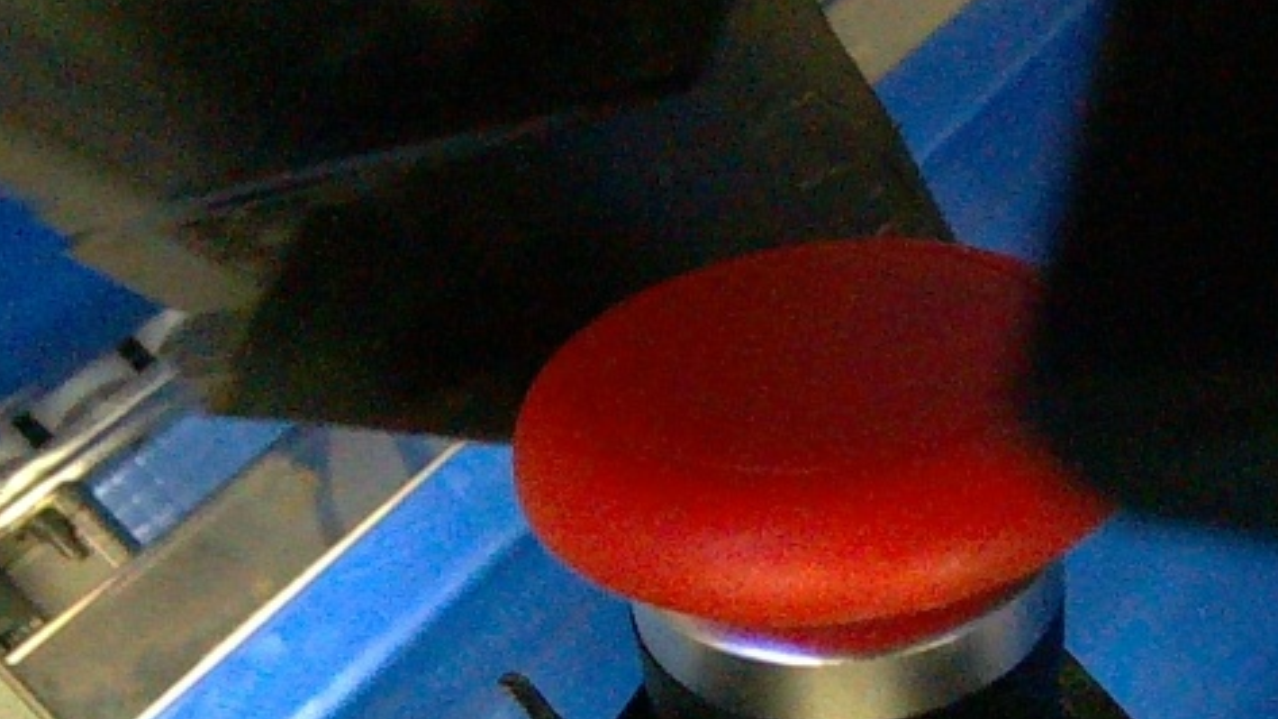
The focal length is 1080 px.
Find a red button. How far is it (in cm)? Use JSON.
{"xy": [779, 441], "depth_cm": 6.2}
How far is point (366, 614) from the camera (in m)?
0.154
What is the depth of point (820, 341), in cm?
7.0
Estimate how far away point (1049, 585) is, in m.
0.072
